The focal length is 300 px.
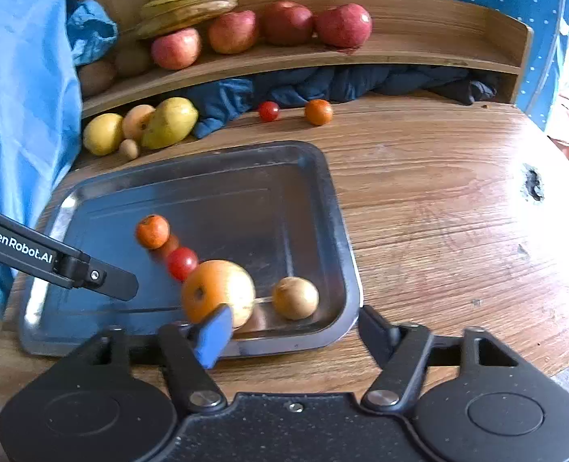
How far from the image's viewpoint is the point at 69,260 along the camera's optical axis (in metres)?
0.12

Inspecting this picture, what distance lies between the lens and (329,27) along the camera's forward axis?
0.965 feet

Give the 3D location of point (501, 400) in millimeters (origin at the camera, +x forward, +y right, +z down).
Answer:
(45, 46, 36)

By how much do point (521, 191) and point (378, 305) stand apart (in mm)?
204

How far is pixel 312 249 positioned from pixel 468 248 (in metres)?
0.13

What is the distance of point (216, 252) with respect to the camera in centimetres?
23.4

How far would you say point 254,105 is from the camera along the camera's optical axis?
35.5cm

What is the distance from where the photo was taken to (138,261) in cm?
23.7

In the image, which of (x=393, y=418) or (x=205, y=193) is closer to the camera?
(x=393, y=418)

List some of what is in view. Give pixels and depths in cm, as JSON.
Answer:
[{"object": "red tomato", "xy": [182, 263], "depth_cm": 21.0}, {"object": "steel tray", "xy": [332, 202], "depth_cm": 23.5}, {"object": "wooden shelf", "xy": [413, 52], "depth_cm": 30.6}, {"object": "brown round fruit", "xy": [295, 297], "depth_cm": 18.1}]

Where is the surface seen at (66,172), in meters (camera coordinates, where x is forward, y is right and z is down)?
(0.333, -0.301, -0.083)

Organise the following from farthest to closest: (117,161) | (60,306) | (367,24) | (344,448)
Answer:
(117,161) → (367,24) → (60,306) → (344,448)

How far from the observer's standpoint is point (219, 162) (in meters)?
0.29

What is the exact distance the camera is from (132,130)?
0.32 m

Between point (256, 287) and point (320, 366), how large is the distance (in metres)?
0.07

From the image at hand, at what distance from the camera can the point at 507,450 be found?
31mm

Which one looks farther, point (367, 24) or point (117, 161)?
point (117, 161)

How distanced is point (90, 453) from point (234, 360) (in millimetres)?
155
